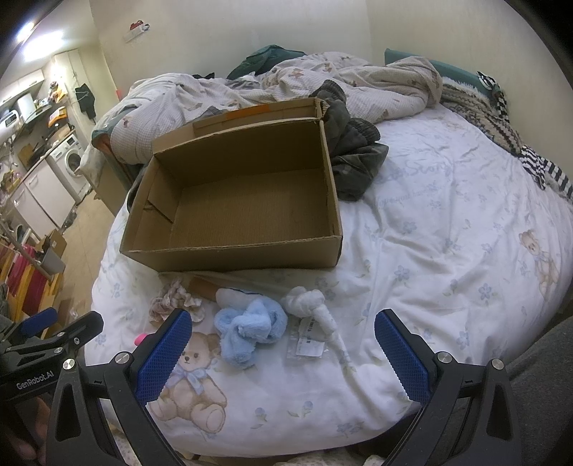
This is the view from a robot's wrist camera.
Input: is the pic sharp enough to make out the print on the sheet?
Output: Yes, the print is clear
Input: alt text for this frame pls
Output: An open cardboard box and several knotted cloths on a bed with a teddy bear print sheet, seen past black and blue gripper fingers.
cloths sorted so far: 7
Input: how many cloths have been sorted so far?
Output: 7 cloths
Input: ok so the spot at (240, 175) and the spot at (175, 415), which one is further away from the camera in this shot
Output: the spot at (240, 175)
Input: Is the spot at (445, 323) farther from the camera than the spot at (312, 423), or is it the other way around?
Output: the spot at (445, 323)
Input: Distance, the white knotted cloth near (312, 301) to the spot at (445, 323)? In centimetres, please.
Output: 16.8 centimetres
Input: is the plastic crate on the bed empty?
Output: It's a cardboard box, and it looks empty
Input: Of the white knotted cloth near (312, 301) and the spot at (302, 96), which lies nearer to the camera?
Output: the white knotted cloth near (312, 301)
